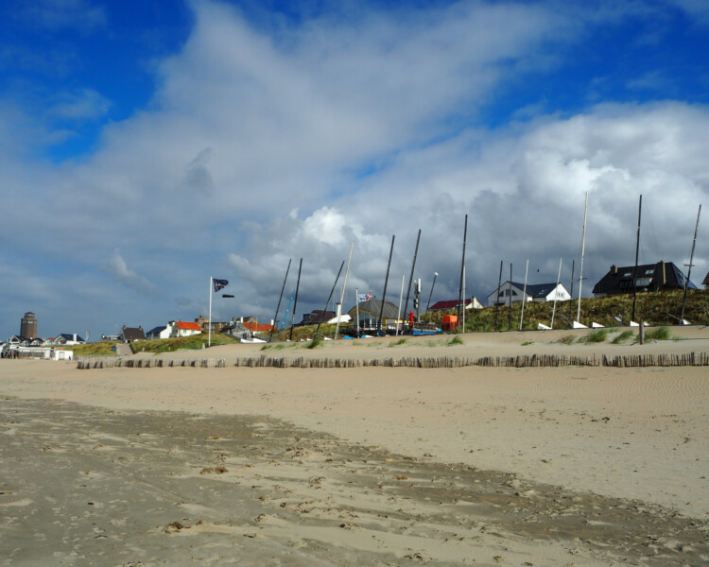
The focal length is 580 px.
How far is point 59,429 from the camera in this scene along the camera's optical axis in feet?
34.7

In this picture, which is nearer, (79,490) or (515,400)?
(79,490)

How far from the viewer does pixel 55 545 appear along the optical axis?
4402mm

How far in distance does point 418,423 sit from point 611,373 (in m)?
6.08

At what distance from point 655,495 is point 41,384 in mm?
24517

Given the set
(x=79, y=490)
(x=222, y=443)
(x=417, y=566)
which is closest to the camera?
(x=417, y=566)

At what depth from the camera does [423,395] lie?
47.2 feet

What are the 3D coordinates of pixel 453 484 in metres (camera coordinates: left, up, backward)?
(-1.13, -2.30, -6.60)

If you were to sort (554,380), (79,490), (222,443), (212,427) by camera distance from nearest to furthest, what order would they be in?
1. (79,490)
2. (222,443)
3. (212,427)
4. (554,380)

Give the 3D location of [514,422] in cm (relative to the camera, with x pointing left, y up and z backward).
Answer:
(-293, -255, -1052)

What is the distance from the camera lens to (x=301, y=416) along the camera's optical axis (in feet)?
40.6

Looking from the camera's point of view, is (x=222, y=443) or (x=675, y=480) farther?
(x=222, y=443)

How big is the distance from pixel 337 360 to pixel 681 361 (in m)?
11.2

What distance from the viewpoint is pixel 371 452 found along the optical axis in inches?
335

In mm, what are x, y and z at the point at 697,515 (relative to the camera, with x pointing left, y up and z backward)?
(-3192, -2162, -5363)

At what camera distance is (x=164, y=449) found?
851 centimetres

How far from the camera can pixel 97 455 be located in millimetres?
7957

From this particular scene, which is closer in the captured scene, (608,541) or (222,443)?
(608,541)

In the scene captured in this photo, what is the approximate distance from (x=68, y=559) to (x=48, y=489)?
2.19 metres

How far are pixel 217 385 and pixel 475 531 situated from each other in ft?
51.6

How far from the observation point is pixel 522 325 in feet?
163

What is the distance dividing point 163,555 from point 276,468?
120 inches

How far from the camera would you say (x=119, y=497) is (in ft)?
19.0
